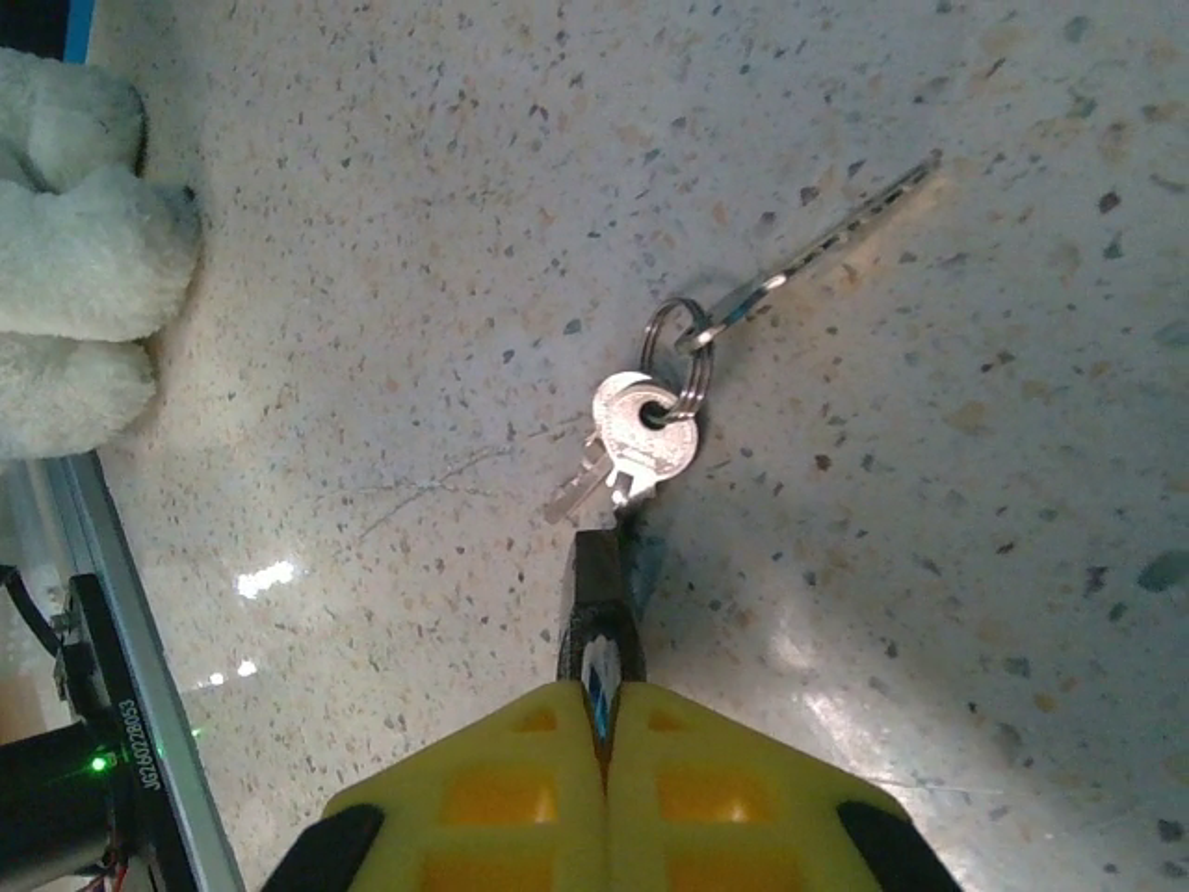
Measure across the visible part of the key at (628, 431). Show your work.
Real size ≈ 1.6 cm
Opposite edges: (608, 405), (666, 480)
Apparent size = √((666 - 608)² + (480 - 405)²) = 95 px
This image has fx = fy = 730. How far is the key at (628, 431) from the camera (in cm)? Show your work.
Depth = focal length · real size / apparent size = 730 · 1.6 / 95 = 12.3 cm
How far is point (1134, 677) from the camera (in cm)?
8.2
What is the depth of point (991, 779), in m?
0.09
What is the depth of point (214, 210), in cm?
24.2
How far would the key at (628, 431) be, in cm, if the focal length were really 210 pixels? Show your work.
Depth = focal length · real size / apparent size = 210 · 1.6 / 95 = 3.5 cm
